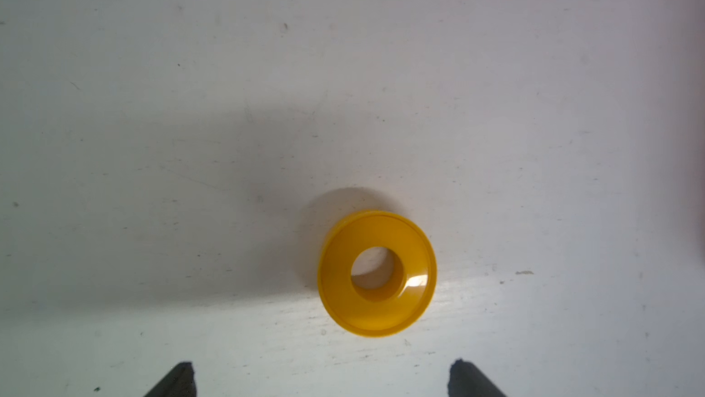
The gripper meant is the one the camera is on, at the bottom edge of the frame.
The gripper needs to line up with the plain yellow roll at <377, 272>; what side-to-side move does that take? Answer: 2.3 cm to the right
How much more forward travel do the fingers need to be level with the plain yellow roll at <377, 272>? Answer: 6.4 cm
